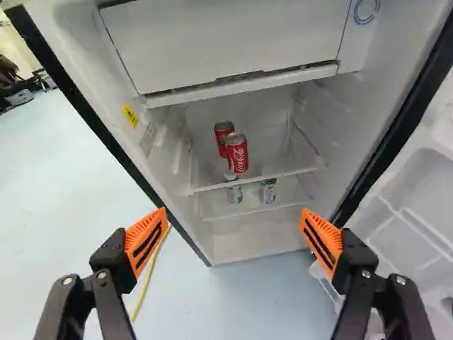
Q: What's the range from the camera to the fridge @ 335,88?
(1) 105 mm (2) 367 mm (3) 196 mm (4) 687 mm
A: 2
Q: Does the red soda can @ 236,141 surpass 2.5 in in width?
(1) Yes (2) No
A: 2
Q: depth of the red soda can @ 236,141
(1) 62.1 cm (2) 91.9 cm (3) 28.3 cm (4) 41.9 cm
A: 4
